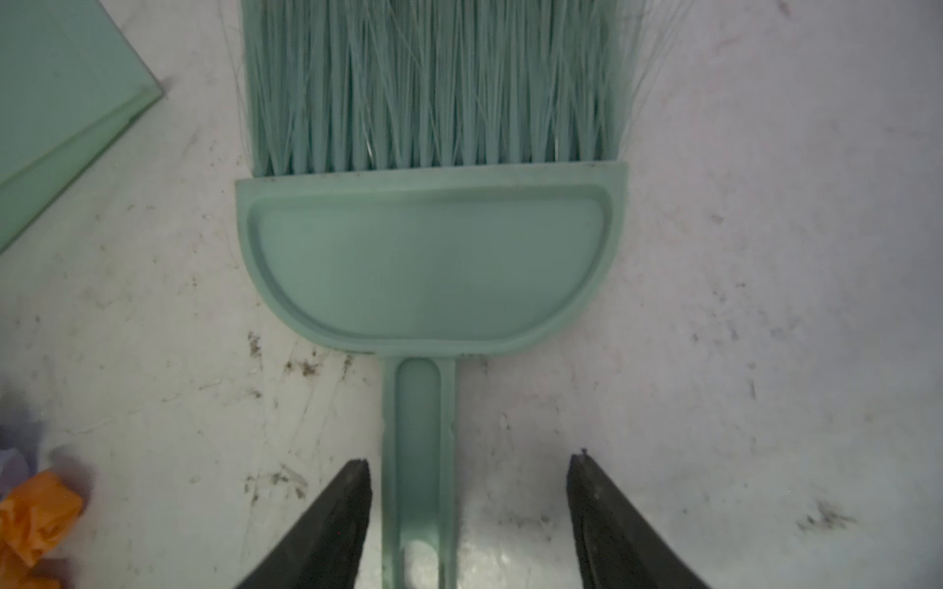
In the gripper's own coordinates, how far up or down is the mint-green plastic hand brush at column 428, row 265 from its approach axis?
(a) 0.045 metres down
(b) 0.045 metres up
(b)
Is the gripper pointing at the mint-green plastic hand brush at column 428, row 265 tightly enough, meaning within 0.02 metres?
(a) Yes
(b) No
(b)
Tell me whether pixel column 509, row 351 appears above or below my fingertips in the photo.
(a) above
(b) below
(a)
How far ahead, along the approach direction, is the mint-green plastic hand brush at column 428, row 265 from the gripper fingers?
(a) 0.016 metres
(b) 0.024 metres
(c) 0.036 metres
(c)
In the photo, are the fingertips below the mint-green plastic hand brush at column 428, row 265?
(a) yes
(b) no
(a)
